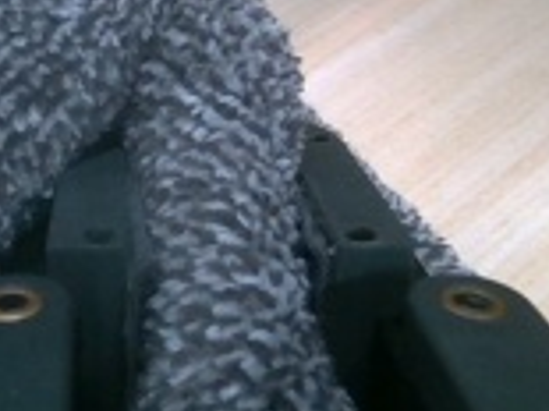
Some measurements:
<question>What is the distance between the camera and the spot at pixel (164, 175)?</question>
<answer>Close to 8.5 cm.</answer>
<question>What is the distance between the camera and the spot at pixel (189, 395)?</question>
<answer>Close to 7.1 cm.</answer>
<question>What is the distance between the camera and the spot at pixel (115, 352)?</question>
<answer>Close to 7.4 cm.</answer>
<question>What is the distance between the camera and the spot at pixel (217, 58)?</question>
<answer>Close to 9.5 cm.</answer>
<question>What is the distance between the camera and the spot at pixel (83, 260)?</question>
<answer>Close to 7.2 cm.</answer>
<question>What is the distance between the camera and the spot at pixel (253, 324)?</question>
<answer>Close to 7.4 cm.</answer>
